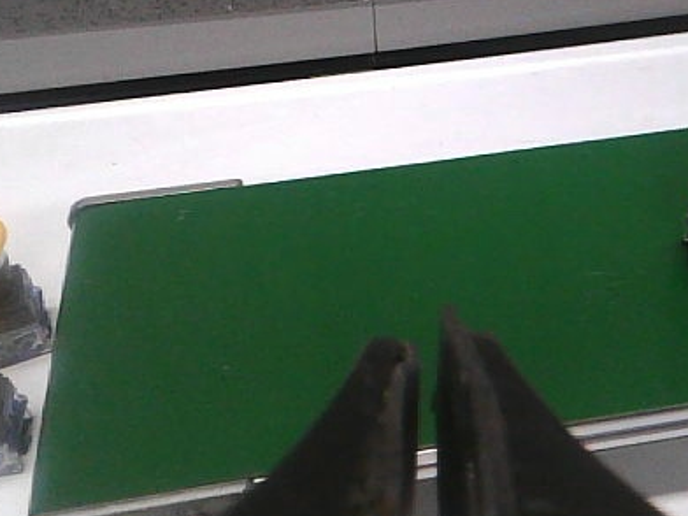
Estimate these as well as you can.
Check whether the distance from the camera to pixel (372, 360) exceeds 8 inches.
No.
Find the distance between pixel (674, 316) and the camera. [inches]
13.5 inches, roughly.
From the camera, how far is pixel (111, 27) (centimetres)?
53.5 centimetres.
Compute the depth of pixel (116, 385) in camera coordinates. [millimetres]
Its depth is about 348 millimetres.
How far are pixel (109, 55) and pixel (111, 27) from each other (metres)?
approx 0.025 metres
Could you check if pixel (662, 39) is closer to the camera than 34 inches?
Yes.
